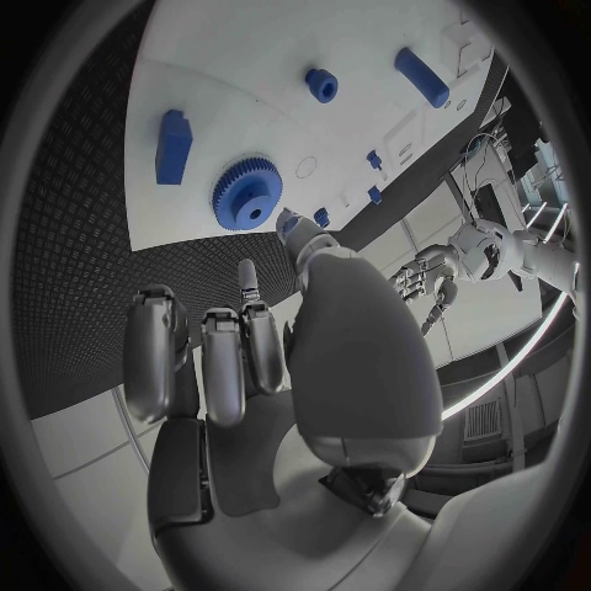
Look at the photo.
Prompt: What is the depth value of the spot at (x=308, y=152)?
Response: Around 0.127 m

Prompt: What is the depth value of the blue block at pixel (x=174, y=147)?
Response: Around 0.048 m

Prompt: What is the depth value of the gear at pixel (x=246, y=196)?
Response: Around 0.111 m

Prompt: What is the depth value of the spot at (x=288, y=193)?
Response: Around 0.168 m

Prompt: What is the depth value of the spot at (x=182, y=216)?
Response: Around 0.110 m

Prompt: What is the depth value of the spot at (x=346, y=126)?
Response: Around 0.116 m

